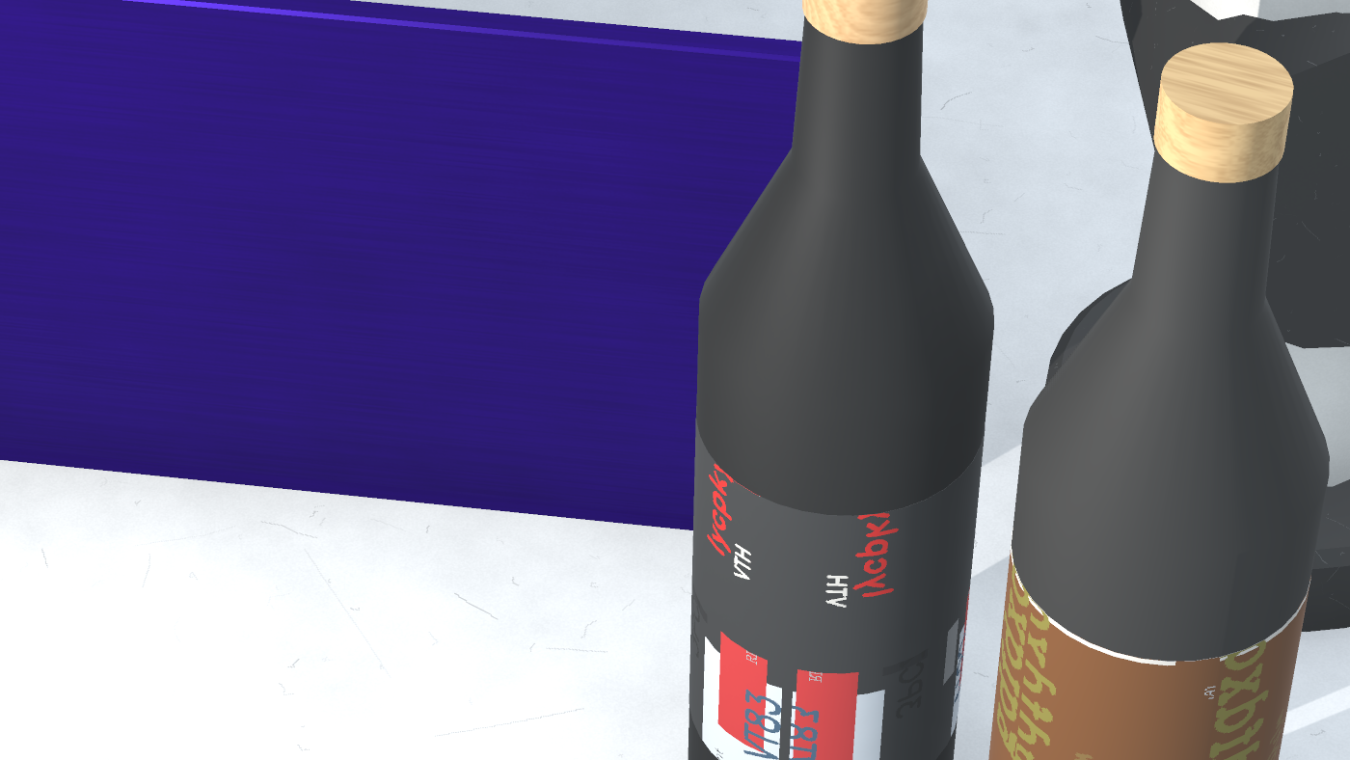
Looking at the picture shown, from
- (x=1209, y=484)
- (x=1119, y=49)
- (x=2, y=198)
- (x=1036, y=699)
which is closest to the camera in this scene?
(x=1209, y=484)

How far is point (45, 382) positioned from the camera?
1177 mm

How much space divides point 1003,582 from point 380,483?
19.5cm

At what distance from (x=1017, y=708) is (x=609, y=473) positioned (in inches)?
8.60

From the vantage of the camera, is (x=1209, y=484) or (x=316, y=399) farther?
(x=316, y=399)

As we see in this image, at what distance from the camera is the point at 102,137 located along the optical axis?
1.091m

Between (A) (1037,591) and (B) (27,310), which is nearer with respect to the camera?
(A) (1037,591)

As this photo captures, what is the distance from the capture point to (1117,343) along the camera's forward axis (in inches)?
36.21

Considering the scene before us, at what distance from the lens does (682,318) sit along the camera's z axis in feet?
3.664

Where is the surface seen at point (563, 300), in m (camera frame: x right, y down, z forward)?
(-0.032, -0.023, 1.118)

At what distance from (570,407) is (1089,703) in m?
0.241

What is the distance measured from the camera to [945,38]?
1.379 meters

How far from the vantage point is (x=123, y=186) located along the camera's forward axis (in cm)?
110.5

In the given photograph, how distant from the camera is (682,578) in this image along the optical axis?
46.38 inches

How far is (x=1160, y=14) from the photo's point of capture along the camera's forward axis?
109.3 cm

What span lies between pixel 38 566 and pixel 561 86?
24.8cm

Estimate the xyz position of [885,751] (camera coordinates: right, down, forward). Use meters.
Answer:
(0.058, 0.101, 1.051)

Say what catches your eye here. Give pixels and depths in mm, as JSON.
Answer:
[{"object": "bottle", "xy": [1172, 468], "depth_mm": 918}]
